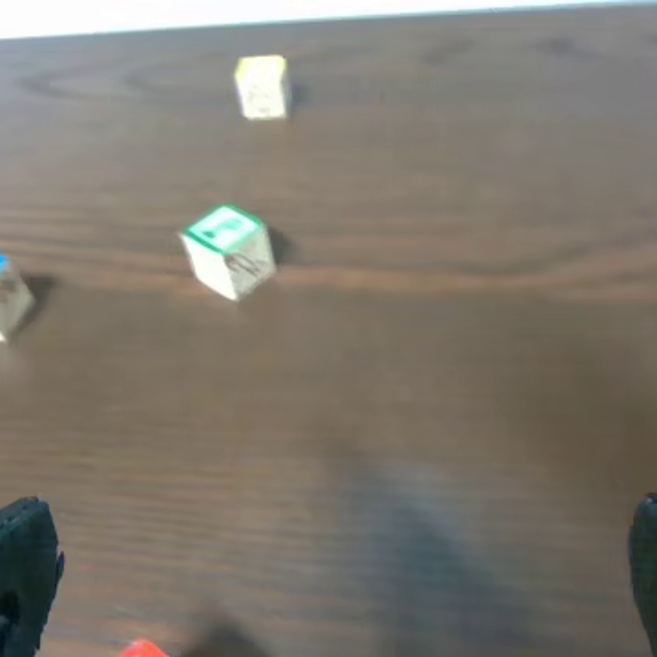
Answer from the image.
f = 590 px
In image terms, the vertical direction the green-bordered cube @ column 225, row 238 must move to reach the block @ column 261, row 72 is up.
To reach the horizontal middle of the picture, the green-bordered cube @ column 225, row 238 must slide right.
